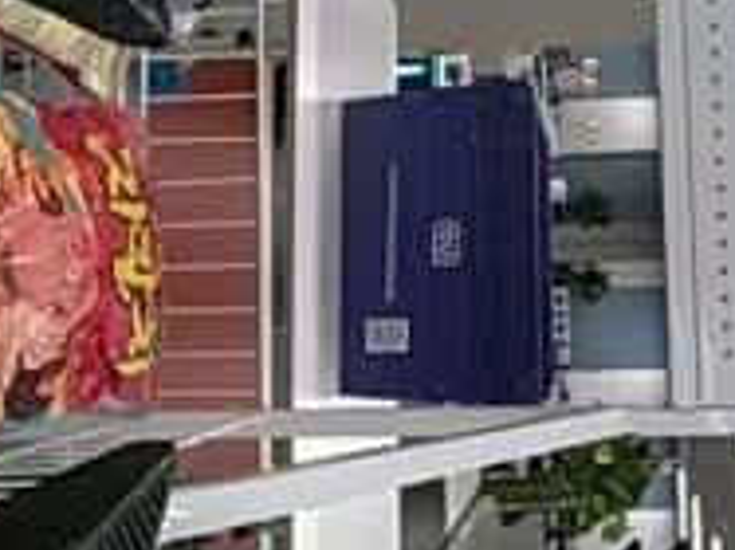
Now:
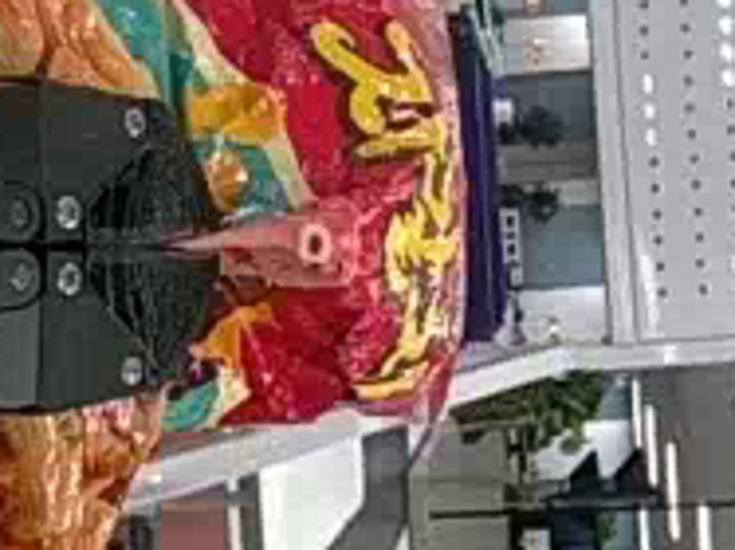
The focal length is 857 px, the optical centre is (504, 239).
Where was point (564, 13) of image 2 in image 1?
[622, 96]
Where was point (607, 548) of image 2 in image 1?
out of view
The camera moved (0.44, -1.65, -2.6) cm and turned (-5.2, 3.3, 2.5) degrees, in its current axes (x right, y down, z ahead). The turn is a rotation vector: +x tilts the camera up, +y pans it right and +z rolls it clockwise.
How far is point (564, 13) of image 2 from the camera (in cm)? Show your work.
Match in image 1: (622, 96)
Lens distortion: small
With the camera's turn undone = (622, 96) rotated by (5.2, -3.3, -2.5) degrees = (566, 12)
Shift in x = 566 - 564 = 2 px, too small to triangulate
Estimated depth ~ 883.3 cm
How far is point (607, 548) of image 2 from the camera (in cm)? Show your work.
Match in image 1: out of view, so can't triangulate
Estimated depth ~ 847.4 cm
